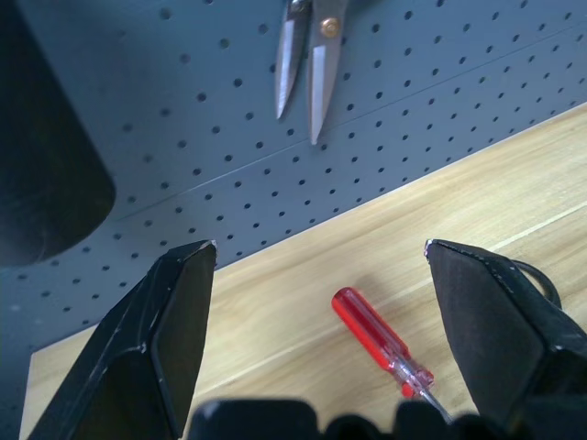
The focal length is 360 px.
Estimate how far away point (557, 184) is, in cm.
31.9
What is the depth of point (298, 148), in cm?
29.8
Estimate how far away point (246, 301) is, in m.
0.312
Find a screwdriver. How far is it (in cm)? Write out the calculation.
Position in the image: (371, 330)
Edges: (381, 367), (406, 345)
Apparent size = √((406 - 381)² + (367 - 345)²) = 33 px
Physical size ≈ 2.2 cm
Depth = focal length · physical size / apparent size = 360 · 2.2 / 33 = 24.0 cm
